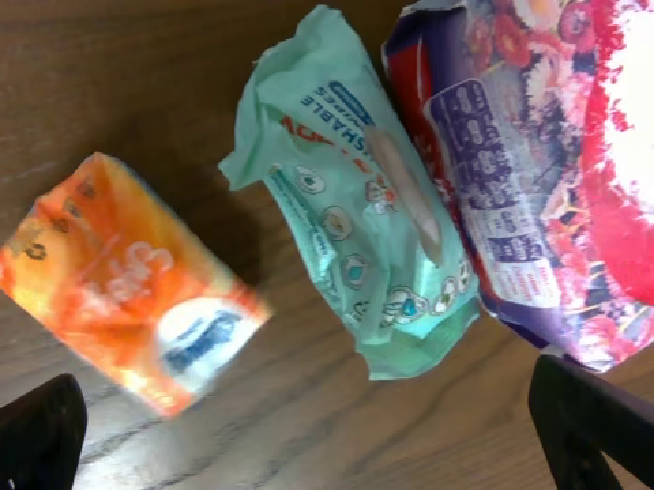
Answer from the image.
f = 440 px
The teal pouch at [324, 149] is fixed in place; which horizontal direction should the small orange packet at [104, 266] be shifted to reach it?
right

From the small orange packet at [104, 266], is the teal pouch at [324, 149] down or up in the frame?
up

